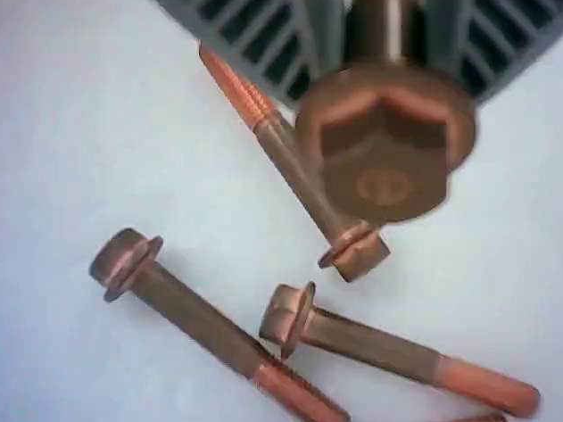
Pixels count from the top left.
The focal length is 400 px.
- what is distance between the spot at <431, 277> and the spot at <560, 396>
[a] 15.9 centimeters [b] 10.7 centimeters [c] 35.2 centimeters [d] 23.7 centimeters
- b
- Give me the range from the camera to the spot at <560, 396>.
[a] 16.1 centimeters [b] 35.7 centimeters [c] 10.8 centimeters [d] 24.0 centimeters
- d
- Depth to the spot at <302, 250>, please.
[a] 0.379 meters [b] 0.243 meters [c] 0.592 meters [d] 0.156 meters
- b
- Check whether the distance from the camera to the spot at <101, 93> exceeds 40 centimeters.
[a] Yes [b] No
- b
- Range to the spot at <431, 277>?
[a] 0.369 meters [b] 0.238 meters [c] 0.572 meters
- b
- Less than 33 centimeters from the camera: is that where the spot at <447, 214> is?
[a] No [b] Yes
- b
